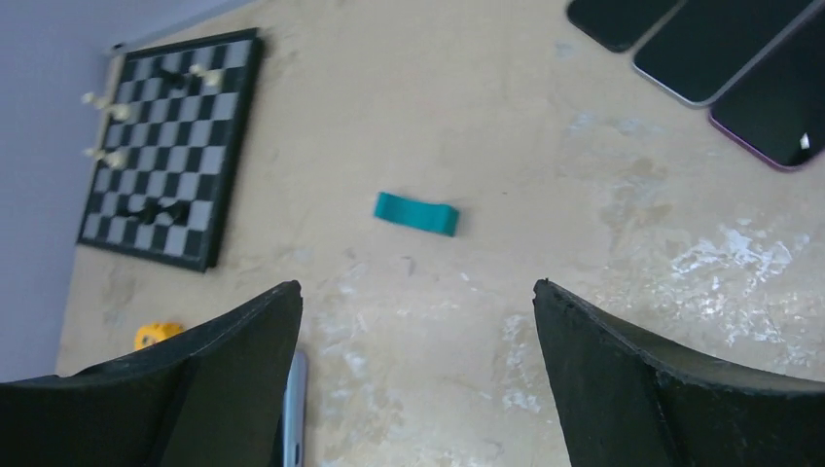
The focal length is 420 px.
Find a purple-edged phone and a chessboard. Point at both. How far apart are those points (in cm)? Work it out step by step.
Purple-edged phone: at (769, 112), depth ~ 28.4 cm
Chessboard: at (159, 198), depth ~ 56.1 cm
Difference in the image plane ~ 58.8 cm
Depth difference = 56.1 - 28.4 = 27.7 cm
Total distance = sqrt(difference in the image plane**2 + depth difference**2) = sqrt(58.8**2 + 27.7**2) = 65.0 cm
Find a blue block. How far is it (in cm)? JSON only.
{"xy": [434, 218], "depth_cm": 37.0}
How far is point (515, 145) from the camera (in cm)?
36.8
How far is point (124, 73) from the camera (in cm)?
66.3
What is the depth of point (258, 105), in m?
0.533
